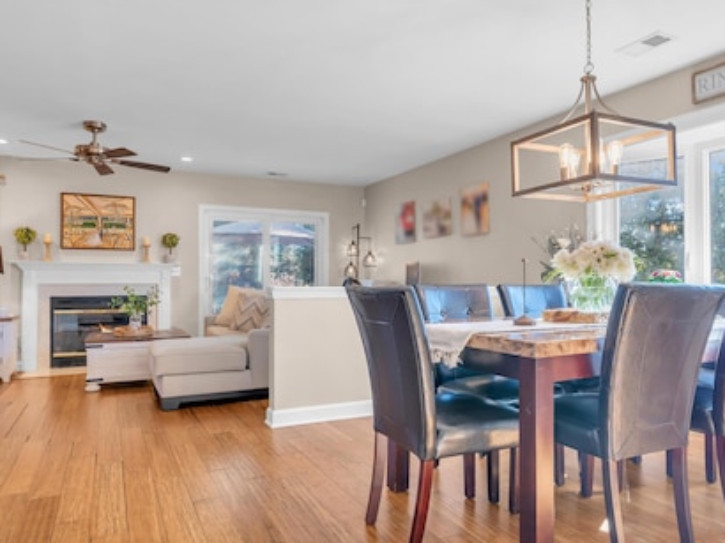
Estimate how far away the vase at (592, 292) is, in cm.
240.4
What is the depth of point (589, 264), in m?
2.316
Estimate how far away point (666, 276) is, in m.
2.752
